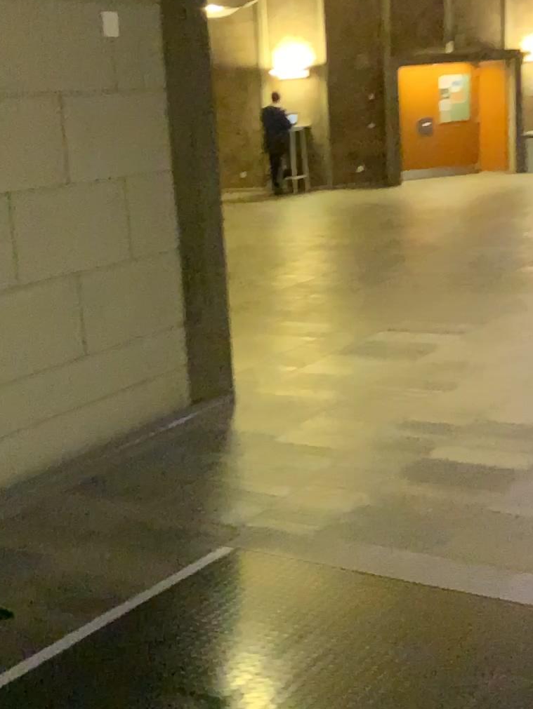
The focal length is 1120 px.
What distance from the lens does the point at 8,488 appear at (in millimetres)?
4687

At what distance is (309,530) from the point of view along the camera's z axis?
408 cm

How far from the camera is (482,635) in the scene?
10.4ft

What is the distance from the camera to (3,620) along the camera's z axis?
11.4 ft

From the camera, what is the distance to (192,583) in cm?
363

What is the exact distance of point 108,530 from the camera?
419 cm

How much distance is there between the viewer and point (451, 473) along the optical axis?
15.1 ft

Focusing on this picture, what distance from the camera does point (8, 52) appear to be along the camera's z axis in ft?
15.2

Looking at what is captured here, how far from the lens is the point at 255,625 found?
3.27 meters
